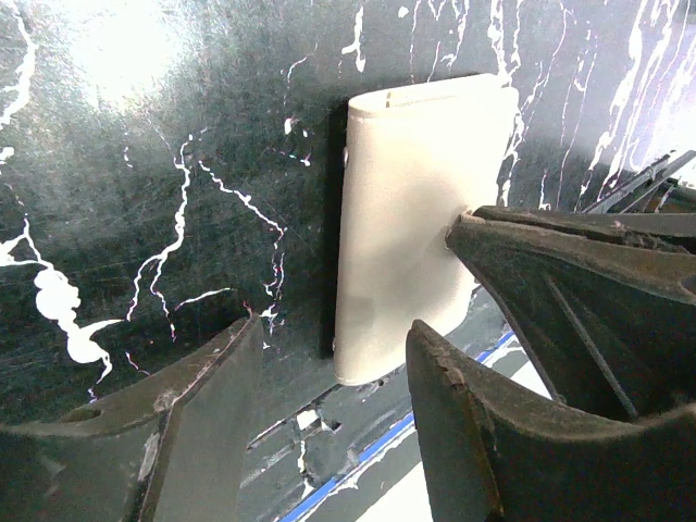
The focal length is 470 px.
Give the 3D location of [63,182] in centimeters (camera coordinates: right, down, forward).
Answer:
(-5.9, -1.6, 9.5)

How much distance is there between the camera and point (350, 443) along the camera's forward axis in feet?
0.773

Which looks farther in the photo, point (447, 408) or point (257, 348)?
point (257, 348)

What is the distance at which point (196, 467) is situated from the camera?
0.082 metres

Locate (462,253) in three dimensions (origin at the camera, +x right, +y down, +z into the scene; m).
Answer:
(0.041, -0.002, 0.168)

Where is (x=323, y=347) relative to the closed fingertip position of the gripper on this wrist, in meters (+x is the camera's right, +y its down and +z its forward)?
(-0.003, 0.014, 0.033)

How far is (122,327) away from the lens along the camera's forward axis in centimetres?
11.8

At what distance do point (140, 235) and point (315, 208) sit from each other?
2.16 inches

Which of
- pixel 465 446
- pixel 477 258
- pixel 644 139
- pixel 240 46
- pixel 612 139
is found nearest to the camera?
pixel 465 446

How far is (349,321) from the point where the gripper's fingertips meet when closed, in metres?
0.021

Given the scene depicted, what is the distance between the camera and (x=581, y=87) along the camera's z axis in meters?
0.242

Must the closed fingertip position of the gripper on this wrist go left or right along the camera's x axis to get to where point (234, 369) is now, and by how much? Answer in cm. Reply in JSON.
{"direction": "left", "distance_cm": 2.1}

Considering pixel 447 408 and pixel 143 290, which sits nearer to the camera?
pixel 447 408

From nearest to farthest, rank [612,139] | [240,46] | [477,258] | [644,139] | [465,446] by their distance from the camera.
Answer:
[465,446]
[240,46]
[477,258]
[612,139]
[644,139]

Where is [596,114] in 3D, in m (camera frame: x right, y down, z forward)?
(0.142, -0.083, 0.270)

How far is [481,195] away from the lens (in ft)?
0.588

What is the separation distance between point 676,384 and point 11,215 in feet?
0.534

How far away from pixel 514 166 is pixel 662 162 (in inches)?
10.65

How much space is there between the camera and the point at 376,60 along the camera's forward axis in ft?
0.459

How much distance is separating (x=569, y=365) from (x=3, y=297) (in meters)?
0.155

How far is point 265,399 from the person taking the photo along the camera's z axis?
0.560ft

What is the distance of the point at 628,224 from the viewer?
0.140 metres

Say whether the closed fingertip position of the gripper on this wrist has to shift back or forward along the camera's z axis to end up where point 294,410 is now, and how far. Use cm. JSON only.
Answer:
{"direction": "forward", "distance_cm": 3.8}

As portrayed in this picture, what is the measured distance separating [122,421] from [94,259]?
2.12 inches

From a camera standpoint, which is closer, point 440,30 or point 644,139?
point 440,30

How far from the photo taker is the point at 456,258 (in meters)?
0.188

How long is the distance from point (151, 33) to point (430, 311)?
142mm
